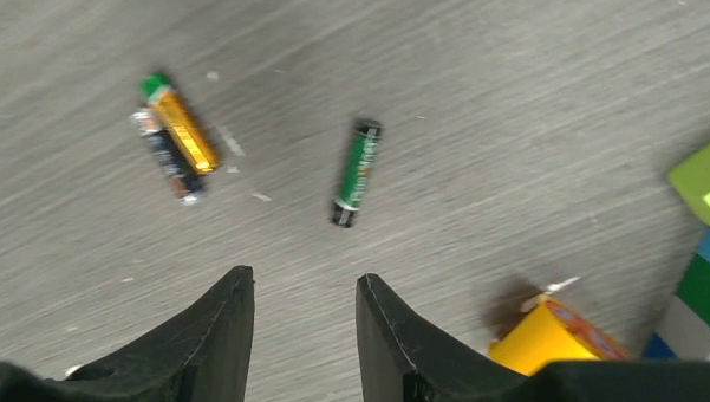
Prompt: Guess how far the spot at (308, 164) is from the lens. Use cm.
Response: About 20.8 cm

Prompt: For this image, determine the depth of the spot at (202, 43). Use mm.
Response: About 192 mm

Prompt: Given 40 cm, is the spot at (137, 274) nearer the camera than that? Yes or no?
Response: Yes

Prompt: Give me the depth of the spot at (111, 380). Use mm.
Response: About 66 mm

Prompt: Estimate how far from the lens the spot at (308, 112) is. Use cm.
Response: About 20.0 cm

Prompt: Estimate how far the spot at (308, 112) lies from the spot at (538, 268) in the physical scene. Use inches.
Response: About 4.5 in

